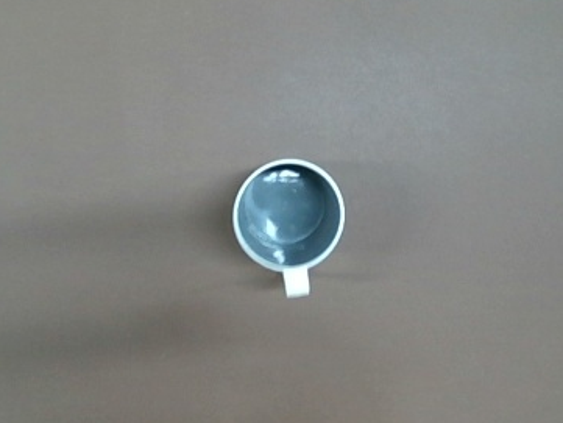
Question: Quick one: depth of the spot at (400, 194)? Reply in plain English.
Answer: The camera is 54.8cm from the spot at (400, 194).

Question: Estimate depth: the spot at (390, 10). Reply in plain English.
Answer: Its depth is about 53.1cm.

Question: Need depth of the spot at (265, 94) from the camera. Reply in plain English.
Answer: Estimated at 53.7cm.

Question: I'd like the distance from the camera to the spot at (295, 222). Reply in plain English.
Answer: The spot at (295, 222) sits about 53.6cm away.

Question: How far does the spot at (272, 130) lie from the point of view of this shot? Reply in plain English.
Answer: That's 54.0cm.

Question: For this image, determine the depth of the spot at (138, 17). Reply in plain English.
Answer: Estimated at 52.8cm.

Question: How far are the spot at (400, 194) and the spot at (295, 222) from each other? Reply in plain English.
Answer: They're about 9.8cm apart.

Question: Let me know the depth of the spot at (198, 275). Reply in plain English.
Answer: Around 55.3cm.

